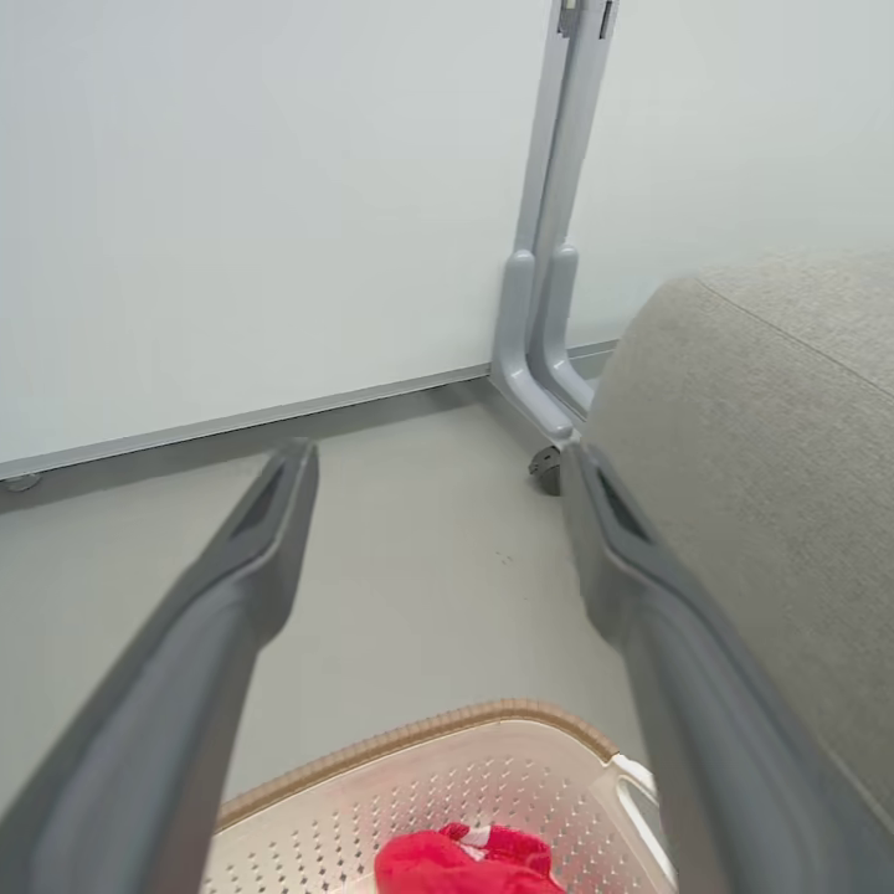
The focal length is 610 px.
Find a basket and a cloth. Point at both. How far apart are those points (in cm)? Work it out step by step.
Basket: at (505, 765), depth ≈ 38.9 cm
Cloth: at (451, 861), depth ≈ 36.9 cm
Offset in the image plane ≈ 6.1 cm
Depth offset = 38.9 - 36.9 = 2.0 cm
Total distance = √(offset in the image plane² + depth offset²) = √(6.1² + 2.0²) = 6.4 cm
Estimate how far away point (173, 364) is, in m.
0.620
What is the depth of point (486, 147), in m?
0.638
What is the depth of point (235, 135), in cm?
52.4
